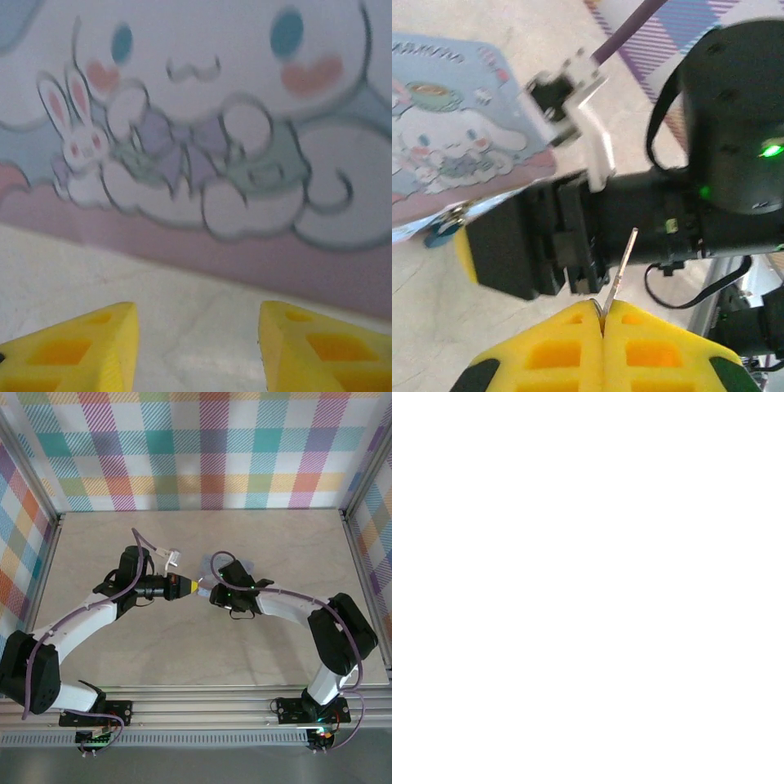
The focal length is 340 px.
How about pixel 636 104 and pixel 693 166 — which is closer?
pixel 693 166

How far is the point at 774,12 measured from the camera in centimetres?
54.8

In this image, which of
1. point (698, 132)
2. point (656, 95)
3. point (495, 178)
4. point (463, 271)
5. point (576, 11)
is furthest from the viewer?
point (656, 95)

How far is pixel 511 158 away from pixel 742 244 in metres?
0.17

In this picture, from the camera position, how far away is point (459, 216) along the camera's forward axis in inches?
9.64

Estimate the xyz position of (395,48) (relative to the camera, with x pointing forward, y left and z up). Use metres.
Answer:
(0.228, 0.129, 0.100)

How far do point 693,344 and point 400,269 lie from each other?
240 millimetres

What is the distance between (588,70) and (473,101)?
12.0 centimetres

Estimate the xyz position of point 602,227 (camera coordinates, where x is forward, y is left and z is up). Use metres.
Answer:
(0.186, -0.008, -0.018)

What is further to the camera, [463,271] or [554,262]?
[463,271]

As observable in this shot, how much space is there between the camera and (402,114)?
0.21m

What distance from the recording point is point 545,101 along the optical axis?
18.4cm

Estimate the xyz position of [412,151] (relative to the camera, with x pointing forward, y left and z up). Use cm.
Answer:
(20.9, 10.8, 2.8)

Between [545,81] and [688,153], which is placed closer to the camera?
[688,153]

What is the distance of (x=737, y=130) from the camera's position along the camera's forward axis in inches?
4.23

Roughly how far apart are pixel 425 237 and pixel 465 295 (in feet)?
0.18

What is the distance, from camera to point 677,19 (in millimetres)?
625

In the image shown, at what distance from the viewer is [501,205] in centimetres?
17.9

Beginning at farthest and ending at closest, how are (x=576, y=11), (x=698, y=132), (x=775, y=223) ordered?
(x=576, y=11) > (x=775, y=223) > (x=698, y=132)

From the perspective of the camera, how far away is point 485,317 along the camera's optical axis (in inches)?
10.73

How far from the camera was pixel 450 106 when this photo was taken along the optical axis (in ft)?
0.79

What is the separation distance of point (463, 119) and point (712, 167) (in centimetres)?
18.4

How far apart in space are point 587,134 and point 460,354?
0.621ft
